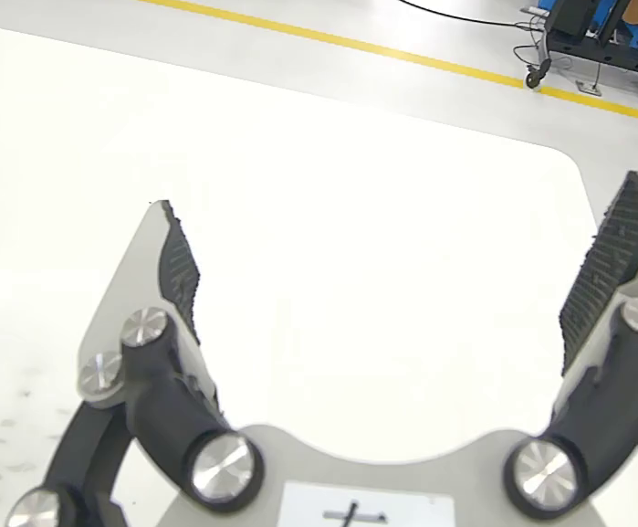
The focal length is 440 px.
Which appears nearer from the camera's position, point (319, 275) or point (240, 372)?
point (240, 372)

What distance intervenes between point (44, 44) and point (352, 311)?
488 millimetres

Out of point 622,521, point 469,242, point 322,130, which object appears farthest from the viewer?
point 322,130

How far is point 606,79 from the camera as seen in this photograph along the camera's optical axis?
6.632ft

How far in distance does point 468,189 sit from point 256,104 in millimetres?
250

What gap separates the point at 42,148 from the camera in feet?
1.331

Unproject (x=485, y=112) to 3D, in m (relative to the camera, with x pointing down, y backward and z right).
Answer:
(-0.649, -1.753, 0.736)

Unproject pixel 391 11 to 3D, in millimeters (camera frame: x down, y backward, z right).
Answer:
(-1451, -2271, 422)

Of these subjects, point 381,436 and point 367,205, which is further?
point 367,205

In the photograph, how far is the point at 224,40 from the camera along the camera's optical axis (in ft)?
6.299

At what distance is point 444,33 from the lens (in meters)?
2.173

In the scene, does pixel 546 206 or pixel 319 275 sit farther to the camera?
pixel 546 206

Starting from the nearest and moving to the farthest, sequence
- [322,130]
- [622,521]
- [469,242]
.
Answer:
[622,521] → [469,242] → [322,130]

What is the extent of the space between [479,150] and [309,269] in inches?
9.76

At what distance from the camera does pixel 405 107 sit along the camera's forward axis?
1.728 meters

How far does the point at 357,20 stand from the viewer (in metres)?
2.163

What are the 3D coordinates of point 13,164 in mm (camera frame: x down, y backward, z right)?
(-86, -392, -270)

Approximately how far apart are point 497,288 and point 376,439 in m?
0.158

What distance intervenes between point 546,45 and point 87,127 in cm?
215.8

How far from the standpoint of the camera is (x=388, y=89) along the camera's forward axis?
180.6 centimetres

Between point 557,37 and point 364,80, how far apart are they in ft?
3.441

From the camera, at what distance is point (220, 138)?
43.6 cm

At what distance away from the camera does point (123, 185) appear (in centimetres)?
39.1
